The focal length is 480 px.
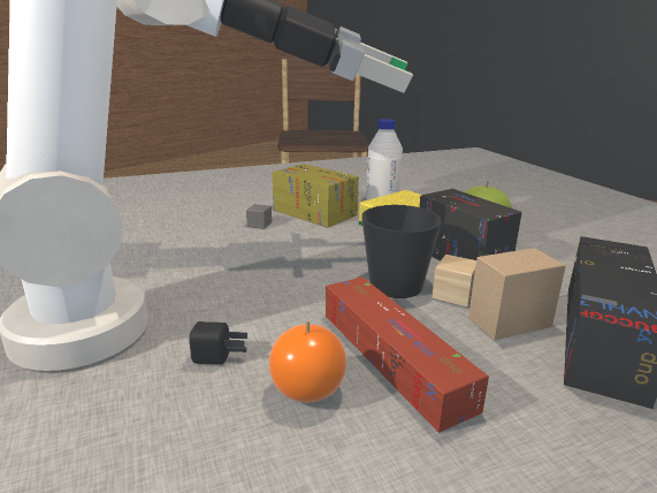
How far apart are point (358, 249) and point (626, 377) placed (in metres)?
0.372

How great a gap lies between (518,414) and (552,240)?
1.357 ft

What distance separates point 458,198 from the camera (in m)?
0.647

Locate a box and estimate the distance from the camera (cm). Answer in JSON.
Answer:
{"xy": [472, 225], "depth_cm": 59.3}

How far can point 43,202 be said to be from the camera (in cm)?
38.4

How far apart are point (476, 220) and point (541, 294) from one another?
13.5 centimetres

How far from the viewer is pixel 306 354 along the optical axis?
0.374m

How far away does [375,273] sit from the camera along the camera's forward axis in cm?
55.8

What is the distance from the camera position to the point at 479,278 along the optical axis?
1.623ft

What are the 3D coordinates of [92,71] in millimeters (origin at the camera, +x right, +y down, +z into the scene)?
(-188, -139, 388)

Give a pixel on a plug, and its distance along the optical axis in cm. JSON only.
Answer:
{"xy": [214, 342], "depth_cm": 43.1}

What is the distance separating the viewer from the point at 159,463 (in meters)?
0.345

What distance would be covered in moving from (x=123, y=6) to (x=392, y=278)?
412 mm

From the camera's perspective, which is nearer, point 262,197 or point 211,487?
point 211,487

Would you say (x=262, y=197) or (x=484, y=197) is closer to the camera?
(x=484, y=197)

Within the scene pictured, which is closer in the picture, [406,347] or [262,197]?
[406,347]

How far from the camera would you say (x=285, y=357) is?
14.84 inches

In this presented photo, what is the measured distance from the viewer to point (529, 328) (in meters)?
0.496

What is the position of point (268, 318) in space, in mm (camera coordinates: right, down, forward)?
(-64, 77, 519)

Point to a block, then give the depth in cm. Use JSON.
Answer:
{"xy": [259, 215], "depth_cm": 74.6}
